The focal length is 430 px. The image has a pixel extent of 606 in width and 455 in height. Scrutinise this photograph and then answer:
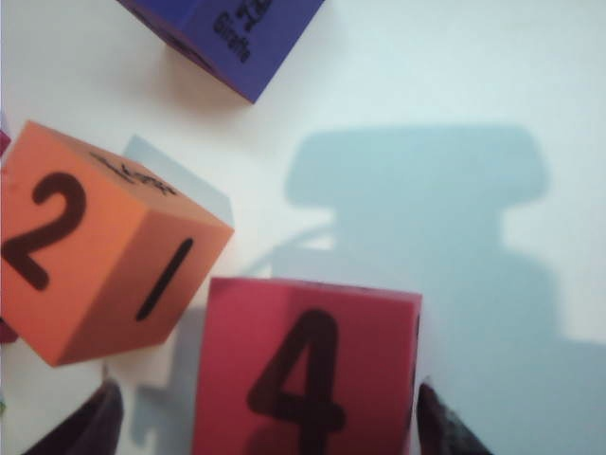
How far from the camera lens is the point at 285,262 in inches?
6.18

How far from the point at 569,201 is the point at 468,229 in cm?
3.1

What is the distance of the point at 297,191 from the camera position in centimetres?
15.8

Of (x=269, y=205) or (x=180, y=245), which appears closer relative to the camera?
(x=180, y=245)

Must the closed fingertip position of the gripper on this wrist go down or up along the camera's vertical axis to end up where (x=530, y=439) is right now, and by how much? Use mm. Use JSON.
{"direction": "down", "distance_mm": 27}

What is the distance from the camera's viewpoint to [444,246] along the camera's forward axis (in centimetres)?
14.2

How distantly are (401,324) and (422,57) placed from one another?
3.93 inches

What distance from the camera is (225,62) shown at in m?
0.14

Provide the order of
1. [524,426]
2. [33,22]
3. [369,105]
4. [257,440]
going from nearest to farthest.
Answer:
1. [257,440]
2. [524,426]
3. [369,105]
4. [33,22]

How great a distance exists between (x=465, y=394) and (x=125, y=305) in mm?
108

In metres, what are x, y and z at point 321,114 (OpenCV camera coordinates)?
(0.005, -0.041, 0.159)

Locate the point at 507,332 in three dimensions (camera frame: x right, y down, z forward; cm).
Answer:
(6.2, 3.3, 13.5)

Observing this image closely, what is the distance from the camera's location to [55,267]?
12.1cm

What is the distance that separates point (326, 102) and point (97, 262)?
94mm

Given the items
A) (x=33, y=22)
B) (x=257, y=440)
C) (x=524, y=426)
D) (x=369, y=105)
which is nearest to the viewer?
(x=257, y=440)

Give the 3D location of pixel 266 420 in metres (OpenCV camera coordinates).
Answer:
(-0.010, 0.045, 0.101)

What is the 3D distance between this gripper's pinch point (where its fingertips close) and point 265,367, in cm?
0.8

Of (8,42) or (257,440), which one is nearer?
(257,440)

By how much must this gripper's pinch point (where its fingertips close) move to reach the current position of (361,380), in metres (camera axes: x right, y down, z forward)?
(0.021, -0.003, 0.001)

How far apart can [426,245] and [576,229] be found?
0.04m

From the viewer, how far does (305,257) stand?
0.509 ft

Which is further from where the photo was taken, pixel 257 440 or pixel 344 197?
pixel 344 197

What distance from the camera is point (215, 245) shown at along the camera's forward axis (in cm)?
15.7

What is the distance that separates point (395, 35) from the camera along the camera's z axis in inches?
6.08

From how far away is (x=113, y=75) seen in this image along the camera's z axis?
0.19 m

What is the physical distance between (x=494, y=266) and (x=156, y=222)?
104mm

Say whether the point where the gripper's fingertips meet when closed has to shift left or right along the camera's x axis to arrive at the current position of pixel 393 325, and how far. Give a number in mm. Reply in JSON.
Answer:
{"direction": "right", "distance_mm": 28}
